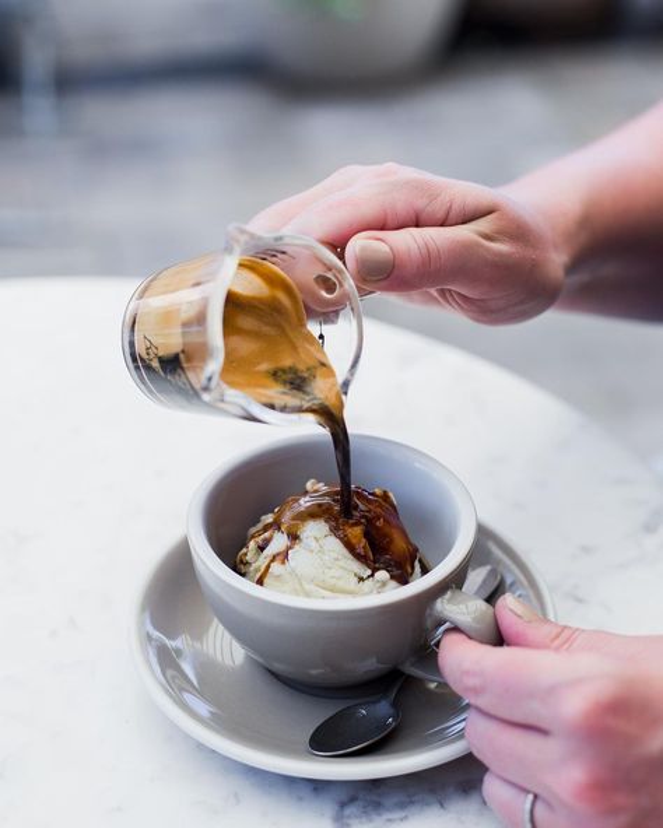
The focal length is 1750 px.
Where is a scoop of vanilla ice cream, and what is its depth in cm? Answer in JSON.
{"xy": [312, 565], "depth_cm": 63.8}
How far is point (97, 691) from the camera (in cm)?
63.5
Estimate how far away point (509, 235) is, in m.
0.764
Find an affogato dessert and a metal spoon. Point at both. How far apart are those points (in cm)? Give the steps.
Affogato dessert: pixel (330, 546), depth ≈ 64.4 cm
Metal spoon: pixel (382, 707), depth ≈ 62.4 cm
Difference in the image plane ≈ 5.9 cm
Depth difference = 64.4 − 62.4 = 2.0 cm
Distance = √(difference in the image plane² + depth difference²) = √(5.9² + 2.0²) = 6.2 cm
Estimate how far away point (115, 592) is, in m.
0.688
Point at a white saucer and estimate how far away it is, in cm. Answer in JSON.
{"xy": [276, 708], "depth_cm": 63.1}
